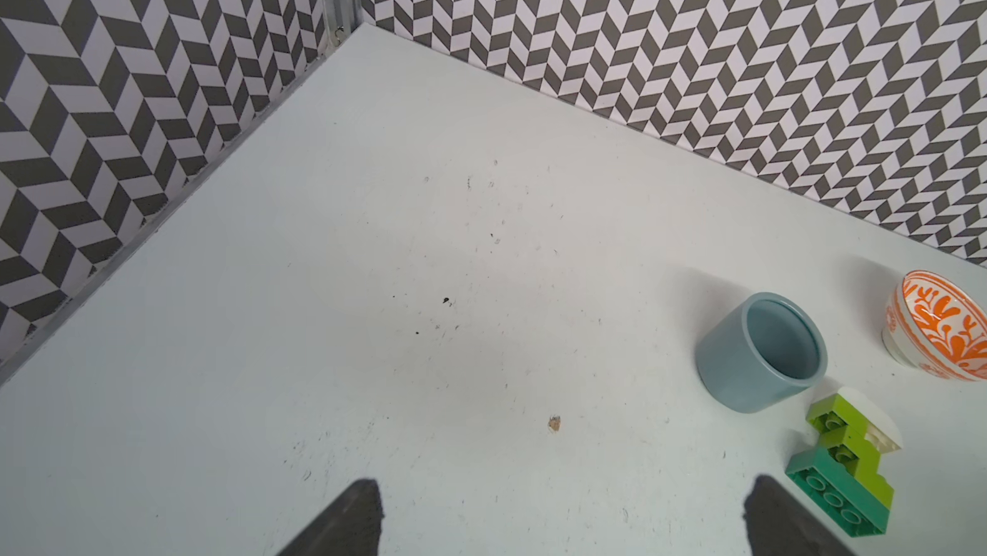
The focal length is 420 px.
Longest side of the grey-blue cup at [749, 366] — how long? 10.0 cm
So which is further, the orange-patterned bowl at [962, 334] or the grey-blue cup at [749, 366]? the orange-patterned bowl
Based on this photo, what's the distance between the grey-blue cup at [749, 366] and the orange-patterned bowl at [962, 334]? 32.1 cm
